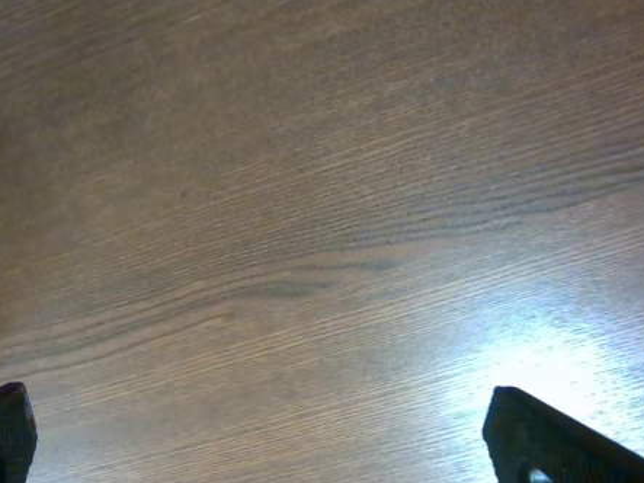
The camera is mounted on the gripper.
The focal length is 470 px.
Camera-to-point 265,44 range?
Answer: 26.1 cm or so.
Depth of point 73,118 from the viewer?
Answer: Roughly 26.0 cm.
What distance separates point 244,133 from the camera?
Answer: Roughly 26.7 cm.
I'd like the distance from the camera to point 505,99.
Answer: Its depth is about 27.2 cm.
So how far away from us is point 353,421 in this picture?
Answer: Roughly 29.5 cm from the viewpoint.
